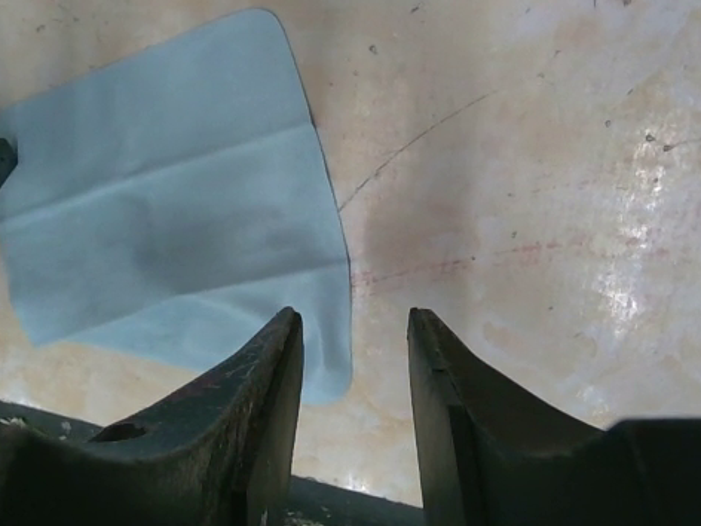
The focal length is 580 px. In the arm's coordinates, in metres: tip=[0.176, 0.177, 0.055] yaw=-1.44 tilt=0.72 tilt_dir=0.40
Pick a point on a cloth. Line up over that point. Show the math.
Cloth: at (165, 190)
Spot straight below the gripper: (390, 276)
Offset right in the picture ~ -0.080 m
Offset up in the picture ~ 0.026 m
Picture right, in the arm's axes = (cos(yaw), sin(yaw)) = (cos(-1.44), sin(-1.44)) = (0.130, -0.991)
Picture up, in the arm's axes = (-sin(yaw), cos(yaw)) = (0.991, 0.130)
Move = offset right * picture right + offset up * picture up = -0.080 * (0.130, -0.991) + 0.026 * (0.991, 0.130) = (0.015, 0.083) m
Target = tip + move = (0.176, 0.177) + (0.015, 0.083) = (0.191, 0.260) m
Length of the move = sqrt(0.015**2 + 0.083**2) = 0.084 m
Lined up before the move (within 0.02 m)? 0.084 >= 0.02, so no
